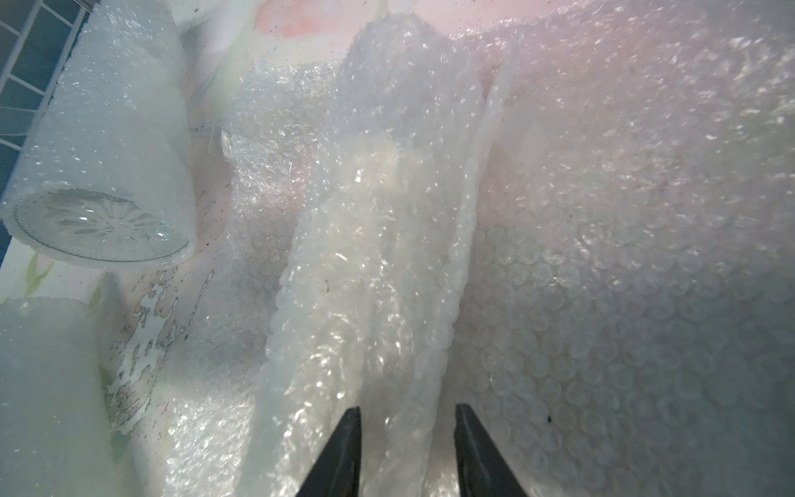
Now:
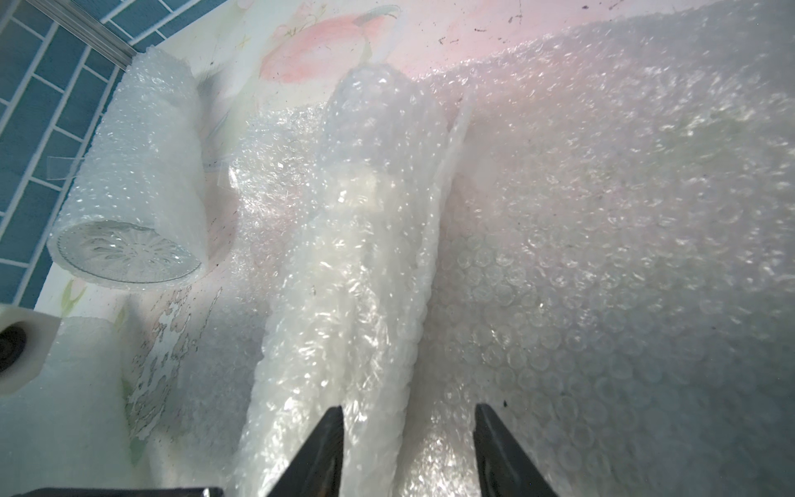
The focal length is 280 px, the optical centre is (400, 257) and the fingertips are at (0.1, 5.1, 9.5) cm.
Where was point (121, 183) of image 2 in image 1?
[90, 144]
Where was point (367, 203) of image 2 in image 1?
[388, 183]
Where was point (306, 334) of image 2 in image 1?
[319, 337]
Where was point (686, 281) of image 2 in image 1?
[768, 292]
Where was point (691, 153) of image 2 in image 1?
[779, 144]
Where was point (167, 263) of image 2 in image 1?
[149, 240]
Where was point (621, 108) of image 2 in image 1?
[695, 87]
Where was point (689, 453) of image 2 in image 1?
[765, 486]
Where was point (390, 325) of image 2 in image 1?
[416, 329]
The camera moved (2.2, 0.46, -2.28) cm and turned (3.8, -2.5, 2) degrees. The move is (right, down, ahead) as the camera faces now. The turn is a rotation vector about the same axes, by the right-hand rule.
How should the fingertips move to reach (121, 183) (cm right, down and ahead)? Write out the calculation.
In image 1: (90, 144)
Lens distortion: small
Corrected for the turn = (90, 144) rotated by (-3.8, 2.5, -2) degrees = (119, 179)
Shift in y = 179 − 183 = -4 px, too small to triangulate
Depth by eye ≈ 21.5 cm
Right of the camera ≈ -21.6 cm
Down from the camera ≈ -5.3 cm
From the fingertips = (right, down, depth) − fingertips = (-21.6, -5.3, 21.5) − (0.1, 5.1, 9.5) = (-21.7, -10.4, 12.0) cm
Between the fingers? no
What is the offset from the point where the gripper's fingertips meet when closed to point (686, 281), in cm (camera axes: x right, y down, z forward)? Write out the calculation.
In image 1: (768, 292)
Lens distortion: small
Corrected for the turn = (768, 292) rotated by (-3.8, 2.5, -2) degrees = (809, 300)
Shift in x = 809 − 686 = 123 px
Pixels from centre = 809 − 400 = 409 px
Depth = (focal length × move right − pixels from centre × move ahead) ÷ shift = (280 × 2.2 − 409 × (-2.28)) ÷ 123 = (616 − (-932.52)) ÷ 123 = 1548.52 ÷ 123 = 12.6 cm
Right of the camera = (x − centre x) × depth ÷ focal length = (686 − 400) × 12.6 ÷ 280 = 12.9 cm
Down from the camera = (y − centre y) × depth ÷ focal length = (281 − 257) × 12.6 ÷ 280 = 1.1 cm
From the fingertips = (right, down, depth) − fingertips = (12.9, 1.1, 12.6) − (0.1, 5.1, 9.5) = (12.8, -4.0, 3.1) cm
Between the fingers? no
